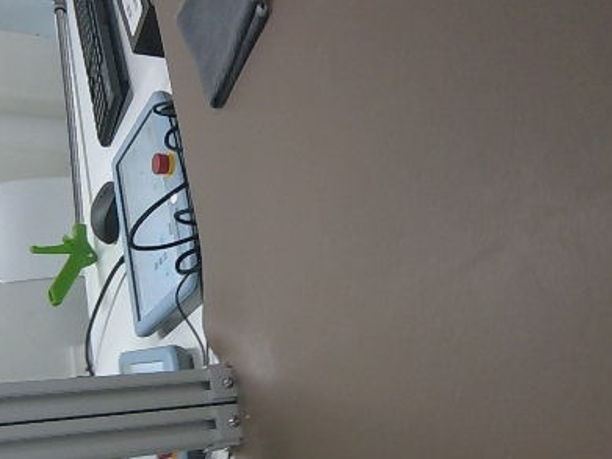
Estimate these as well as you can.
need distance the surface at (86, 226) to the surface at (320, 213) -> Around 82.9 centimeters
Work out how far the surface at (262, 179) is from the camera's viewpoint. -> Around 59.6 centimeters
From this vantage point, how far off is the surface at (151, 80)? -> Around 104.6 centimeters
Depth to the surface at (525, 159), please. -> Around 37.4 centimeters
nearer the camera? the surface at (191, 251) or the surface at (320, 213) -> The surface at (320, 213)
